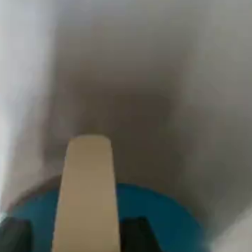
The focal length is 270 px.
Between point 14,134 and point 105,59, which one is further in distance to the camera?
point 14,134

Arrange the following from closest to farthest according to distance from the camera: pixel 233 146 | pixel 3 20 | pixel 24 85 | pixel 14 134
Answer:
pixel 3 20, pixel 24 85, pixel 14 134, pixel 233 146

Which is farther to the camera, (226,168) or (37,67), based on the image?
(226,168)

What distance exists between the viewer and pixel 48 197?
0.711ft

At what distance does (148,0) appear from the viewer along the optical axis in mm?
172

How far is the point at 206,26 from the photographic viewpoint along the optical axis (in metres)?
0.184

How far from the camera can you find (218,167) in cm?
25.0

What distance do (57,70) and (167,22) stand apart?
7.9 centimetres

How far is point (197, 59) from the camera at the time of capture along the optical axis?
19.5 centimetres

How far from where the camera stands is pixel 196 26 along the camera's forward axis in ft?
0.601

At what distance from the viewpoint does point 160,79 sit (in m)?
0.200

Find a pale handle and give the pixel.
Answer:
(88,181)

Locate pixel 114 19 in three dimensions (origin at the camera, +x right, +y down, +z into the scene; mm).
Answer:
(-8, -67, 175)

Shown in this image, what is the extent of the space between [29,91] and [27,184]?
9.6 centimetres

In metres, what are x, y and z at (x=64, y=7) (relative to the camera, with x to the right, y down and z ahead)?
(-0.038, -0.073, 0.168)

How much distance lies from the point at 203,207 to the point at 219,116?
4.10 inches

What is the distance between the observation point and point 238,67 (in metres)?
0.201

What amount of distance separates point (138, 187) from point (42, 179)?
0.289 feet
